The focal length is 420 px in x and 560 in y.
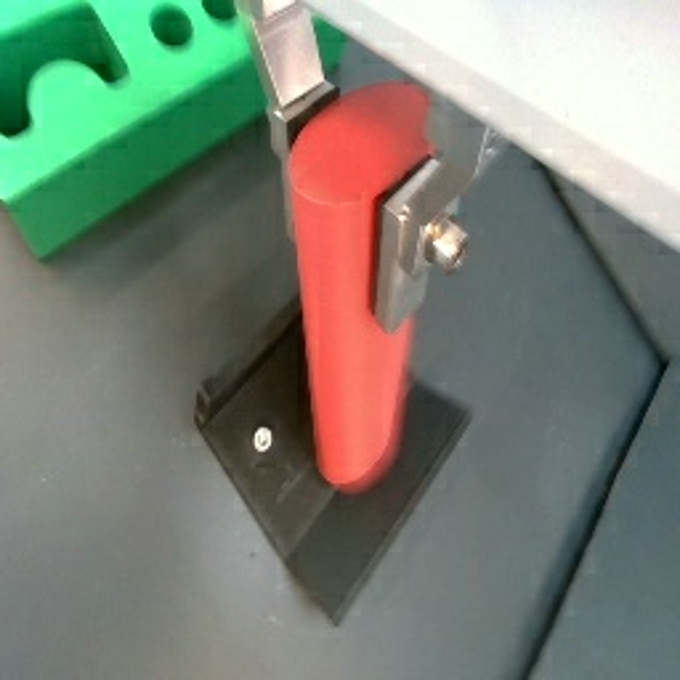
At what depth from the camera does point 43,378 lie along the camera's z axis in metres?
0.210

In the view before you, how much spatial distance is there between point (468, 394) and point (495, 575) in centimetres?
9.1

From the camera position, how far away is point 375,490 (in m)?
0.233

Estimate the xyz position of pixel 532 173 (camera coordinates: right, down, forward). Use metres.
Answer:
(0.175, -0.109, 0.360)

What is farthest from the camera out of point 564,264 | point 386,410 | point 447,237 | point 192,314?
point 564,264

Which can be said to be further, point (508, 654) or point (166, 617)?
point (508, 654)

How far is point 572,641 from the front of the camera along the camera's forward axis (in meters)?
0.260

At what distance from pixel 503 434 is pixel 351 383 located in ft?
0.570

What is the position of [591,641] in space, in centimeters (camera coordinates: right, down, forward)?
(16.3, 14.2, 25.8)

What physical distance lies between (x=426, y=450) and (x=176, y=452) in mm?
139

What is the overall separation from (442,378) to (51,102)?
0.251 meters

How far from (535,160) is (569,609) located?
0.273 metres

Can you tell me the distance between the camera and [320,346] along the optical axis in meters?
0.161

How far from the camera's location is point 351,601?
203 mm

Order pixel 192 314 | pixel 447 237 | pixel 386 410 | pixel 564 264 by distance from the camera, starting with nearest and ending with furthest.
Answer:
pixel 447 237, pixel 386 410, pixel 192 314, pixel 564 264

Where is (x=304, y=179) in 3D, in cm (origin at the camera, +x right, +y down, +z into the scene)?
(-0.8, -3.5, 11.9)

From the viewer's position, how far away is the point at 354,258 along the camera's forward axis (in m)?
0.129

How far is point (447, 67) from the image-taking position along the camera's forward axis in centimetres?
7.4

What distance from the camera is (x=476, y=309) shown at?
1.020 feet

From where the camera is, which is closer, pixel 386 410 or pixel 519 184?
pixel 386 410

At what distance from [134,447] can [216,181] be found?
130mm

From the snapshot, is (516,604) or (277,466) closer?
(277,466)

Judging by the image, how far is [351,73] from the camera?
0.317m
